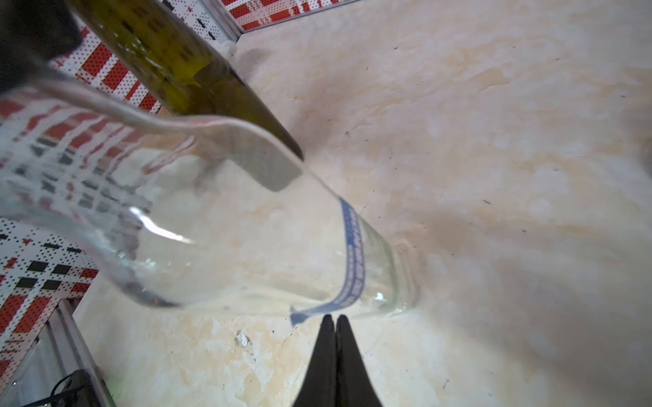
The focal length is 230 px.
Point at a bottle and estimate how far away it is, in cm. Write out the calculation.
Pixel: (193, 81)
Edges: (161, 102), (216, 51)
Size in pixels = sqrt((216 - 161)^2 + (102 - 51)^2) = 75 px
Real size ≈ 6.6 cm
Distance from the camera = focal length * real size / size in pixels = 230 * 6.6 / 75 = 20.2 cm
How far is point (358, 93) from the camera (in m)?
0.338
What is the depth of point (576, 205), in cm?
18.3
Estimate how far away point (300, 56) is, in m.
0.449
